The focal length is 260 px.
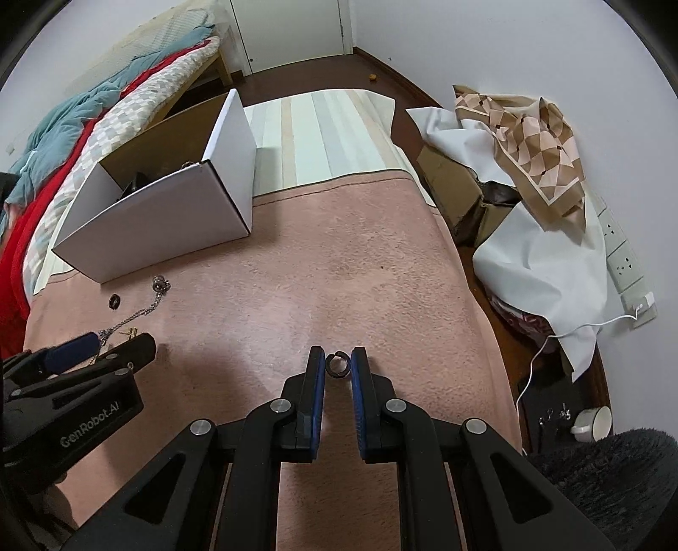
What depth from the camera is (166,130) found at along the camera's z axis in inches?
7.00

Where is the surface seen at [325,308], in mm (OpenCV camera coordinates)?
(-7, 11, 151)

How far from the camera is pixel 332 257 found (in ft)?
0.54

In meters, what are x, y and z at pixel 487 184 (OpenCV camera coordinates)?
(0.356, -0.246, 0.509)

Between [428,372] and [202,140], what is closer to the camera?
[428,372]

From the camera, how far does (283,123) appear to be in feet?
0.81

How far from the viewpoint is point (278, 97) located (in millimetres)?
1214

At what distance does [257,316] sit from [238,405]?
55 millimetres

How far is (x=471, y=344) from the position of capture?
134 millimetres

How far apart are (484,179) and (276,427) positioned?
65.1 centimetres

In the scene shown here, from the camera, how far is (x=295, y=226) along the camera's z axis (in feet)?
0.59

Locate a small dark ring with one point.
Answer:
(337, 363)

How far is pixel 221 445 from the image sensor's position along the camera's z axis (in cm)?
6.1

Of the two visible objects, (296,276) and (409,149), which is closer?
(296,276)

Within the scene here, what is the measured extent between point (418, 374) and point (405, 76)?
1579 millimetres

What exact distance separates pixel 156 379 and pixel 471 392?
0.20 meters

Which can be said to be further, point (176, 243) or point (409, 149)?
point (409, 149)

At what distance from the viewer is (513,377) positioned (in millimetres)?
500
